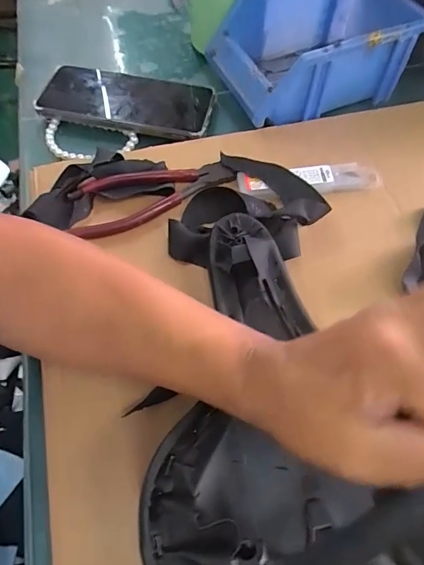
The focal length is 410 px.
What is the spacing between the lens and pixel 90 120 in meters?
0.390

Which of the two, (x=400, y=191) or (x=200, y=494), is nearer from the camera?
(x=200, y=494)

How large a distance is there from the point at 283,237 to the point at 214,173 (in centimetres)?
8.8

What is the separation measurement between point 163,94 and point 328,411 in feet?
1.170

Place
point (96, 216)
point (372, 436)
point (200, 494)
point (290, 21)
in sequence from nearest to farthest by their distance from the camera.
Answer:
point (372, 436), point (200, 494), point (96, 216), point (290, 21)

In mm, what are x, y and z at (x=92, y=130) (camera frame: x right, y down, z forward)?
(-116, -148, 402)

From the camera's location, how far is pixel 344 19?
1.489 ft

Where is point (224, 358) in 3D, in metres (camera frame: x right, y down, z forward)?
(0.006, 0.037, 0.203)

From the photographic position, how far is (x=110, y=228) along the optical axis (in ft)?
1.071

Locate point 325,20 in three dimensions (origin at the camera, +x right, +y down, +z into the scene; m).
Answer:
(0.126, -0.290, 0.457)

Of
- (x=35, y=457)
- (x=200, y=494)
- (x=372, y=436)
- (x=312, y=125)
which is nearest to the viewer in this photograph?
(x=372, y=436)

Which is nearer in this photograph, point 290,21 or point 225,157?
point 225,157

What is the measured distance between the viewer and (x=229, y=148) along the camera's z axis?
1.227ft

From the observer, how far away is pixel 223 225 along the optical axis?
300 millimetres

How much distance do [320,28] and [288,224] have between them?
283mm

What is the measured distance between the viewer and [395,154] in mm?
371

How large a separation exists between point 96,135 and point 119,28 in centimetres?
18.7

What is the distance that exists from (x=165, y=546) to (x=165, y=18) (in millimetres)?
548

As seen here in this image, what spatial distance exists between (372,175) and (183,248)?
0.183 m

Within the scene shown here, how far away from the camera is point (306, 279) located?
320 mm

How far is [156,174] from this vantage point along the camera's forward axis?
0.350 meters

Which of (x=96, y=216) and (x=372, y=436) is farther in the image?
(x=96, y=216)

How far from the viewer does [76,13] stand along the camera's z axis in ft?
1.685
